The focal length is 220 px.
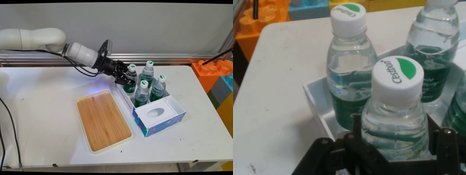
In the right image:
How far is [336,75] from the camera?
22.4 centimetres

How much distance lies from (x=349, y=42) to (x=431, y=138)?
10.9 cm

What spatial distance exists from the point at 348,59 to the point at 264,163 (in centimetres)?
19.3

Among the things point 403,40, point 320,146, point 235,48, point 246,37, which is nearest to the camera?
point 320,146

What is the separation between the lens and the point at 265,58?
1.523 ft

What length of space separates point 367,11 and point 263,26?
377mm

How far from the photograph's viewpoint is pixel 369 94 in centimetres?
24.2

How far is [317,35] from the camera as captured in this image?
1.679 feet

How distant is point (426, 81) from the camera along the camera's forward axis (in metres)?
0.280

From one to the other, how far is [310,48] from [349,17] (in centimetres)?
30.2

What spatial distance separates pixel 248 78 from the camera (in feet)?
1.383

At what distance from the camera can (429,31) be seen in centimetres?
24.3

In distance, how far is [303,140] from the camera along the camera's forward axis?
0.320m

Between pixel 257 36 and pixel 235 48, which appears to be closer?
pixel 257 36

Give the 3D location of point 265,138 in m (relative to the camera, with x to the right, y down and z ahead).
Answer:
(-0.124, 0.076, 0.327)

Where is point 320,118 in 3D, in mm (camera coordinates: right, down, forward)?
(-33, 36, 251)

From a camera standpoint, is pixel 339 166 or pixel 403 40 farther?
pixel 403 40

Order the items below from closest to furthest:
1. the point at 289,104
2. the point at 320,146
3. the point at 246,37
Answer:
the point at 320,146 < the point at 289,104 < the point at 246,37

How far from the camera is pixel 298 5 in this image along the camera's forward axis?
82.2 centimetres

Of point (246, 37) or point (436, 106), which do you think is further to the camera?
point (246, 37)

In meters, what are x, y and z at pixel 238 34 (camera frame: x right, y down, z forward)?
(-0.363, -0.171, 0.724)

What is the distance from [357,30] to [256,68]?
31.2 centimetres

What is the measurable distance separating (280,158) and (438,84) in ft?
0.763
